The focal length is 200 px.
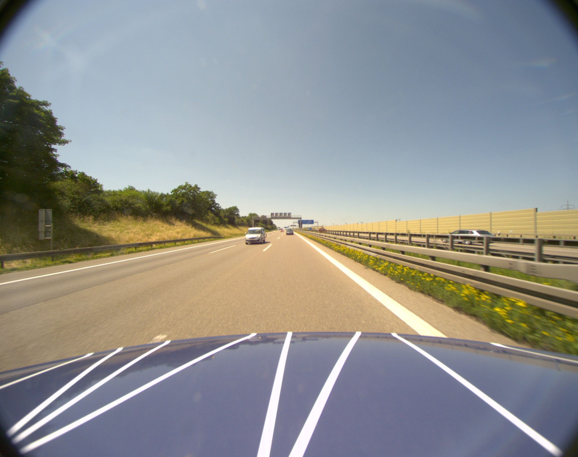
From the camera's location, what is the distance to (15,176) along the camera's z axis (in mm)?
15139

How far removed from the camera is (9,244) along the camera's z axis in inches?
496

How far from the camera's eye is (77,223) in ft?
66.0

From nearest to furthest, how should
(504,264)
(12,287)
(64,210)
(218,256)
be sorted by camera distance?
1. (504,264)
2. (12,287)
3. (218,256)
4. (64,210)

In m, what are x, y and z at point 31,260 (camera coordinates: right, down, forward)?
(-12.94, 1.50, 10.18)

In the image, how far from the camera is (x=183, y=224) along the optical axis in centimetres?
4080

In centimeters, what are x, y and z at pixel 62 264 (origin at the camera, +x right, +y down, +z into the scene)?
(-1278, 192, 1140)

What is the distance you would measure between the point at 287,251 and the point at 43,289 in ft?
36.4

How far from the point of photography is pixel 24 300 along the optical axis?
17.7 feet

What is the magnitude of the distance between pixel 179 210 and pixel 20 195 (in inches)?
990

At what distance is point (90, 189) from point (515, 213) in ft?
171

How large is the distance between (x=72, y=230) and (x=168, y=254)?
10.7 meters

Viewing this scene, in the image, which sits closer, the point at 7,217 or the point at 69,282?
the point at 69,282

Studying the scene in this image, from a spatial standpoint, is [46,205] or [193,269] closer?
[193,269]

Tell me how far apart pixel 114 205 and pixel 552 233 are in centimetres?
5209

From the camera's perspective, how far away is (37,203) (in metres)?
17.8

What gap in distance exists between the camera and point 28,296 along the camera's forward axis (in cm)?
574

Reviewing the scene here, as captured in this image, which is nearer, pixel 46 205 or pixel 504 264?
pixel 504 264

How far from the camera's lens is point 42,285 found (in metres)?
7.05

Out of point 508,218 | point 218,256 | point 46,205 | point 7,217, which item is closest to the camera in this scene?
point 218,256

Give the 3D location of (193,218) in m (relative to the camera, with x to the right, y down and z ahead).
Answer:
(-20.76, -2.63, 43.76)

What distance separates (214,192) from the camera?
65536 mm

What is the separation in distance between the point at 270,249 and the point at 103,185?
107 ft
